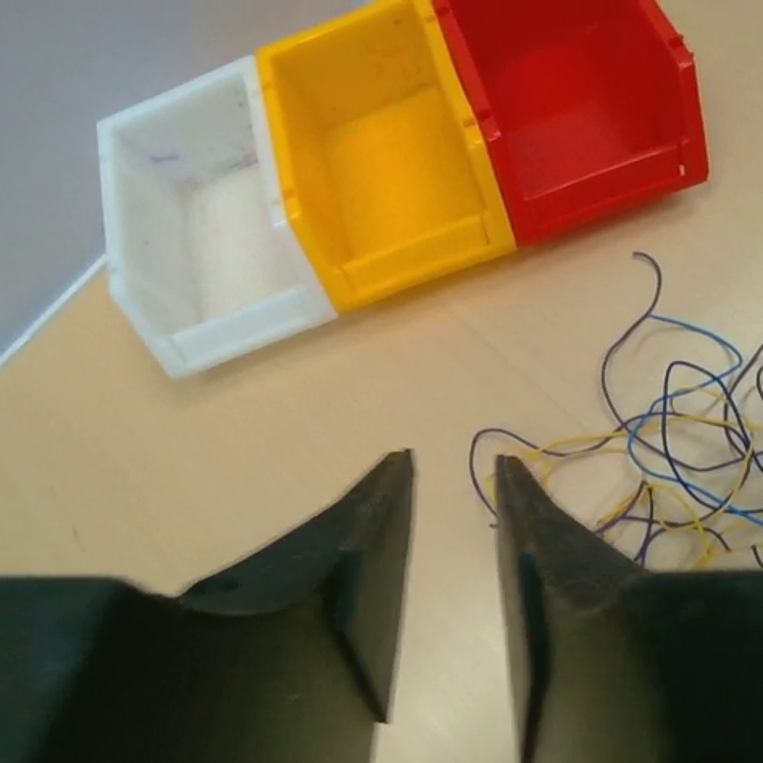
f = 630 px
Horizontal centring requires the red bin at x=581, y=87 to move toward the left.
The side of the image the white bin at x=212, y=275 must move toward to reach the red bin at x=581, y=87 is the right.
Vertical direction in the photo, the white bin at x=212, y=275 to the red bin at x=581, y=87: up.
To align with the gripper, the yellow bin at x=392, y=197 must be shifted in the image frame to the right.
